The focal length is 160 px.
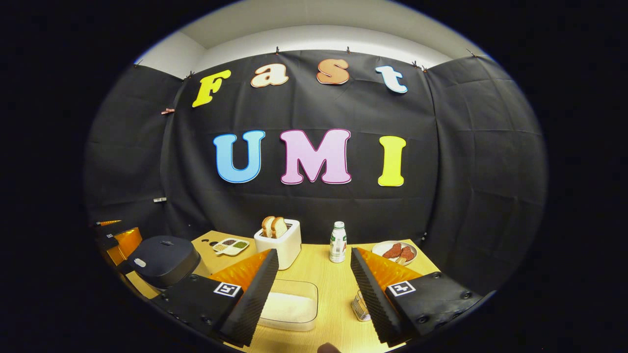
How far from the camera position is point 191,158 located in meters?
0.722

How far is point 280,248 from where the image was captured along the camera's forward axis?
1.594 ft

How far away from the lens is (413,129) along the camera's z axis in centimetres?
80.2

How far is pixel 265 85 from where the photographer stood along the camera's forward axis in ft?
2.539

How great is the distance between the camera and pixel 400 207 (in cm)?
83.0

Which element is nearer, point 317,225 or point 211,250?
point 211,250

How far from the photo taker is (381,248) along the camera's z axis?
0.621m

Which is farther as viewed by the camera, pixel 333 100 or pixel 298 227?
pixel 333 100

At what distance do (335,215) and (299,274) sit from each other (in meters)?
0.424

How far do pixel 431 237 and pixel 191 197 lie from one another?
5.108 ft

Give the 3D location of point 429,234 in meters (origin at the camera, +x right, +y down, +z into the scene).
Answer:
(0.764, 0.412, 0.795)

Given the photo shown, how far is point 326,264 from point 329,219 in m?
0.319

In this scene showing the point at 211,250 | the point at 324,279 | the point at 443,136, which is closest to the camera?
the point at 324,279

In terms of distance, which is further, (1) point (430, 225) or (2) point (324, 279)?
(1) point (430, 225)

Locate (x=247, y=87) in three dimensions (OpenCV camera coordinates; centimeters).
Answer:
(-43.0, -67.1, 76.6)

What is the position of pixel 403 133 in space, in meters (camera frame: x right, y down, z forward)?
(0.528, -0.322, 0.804)

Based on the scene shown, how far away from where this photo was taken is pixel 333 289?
399 mm

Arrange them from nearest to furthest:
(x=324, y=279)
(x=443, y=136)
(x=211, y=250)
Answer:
(x=324, y=279) < (x=211, y=250) < (x=443, y=136)

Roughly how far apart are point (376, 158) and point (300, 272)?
28.76 inches

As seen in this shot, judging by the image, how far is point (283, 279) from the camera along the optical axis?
1.471 feet

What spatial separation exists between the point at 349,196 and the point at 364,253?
0.718 m

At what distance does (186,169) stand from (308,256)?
0.879m

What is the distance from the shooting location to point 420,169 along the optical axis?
815mm
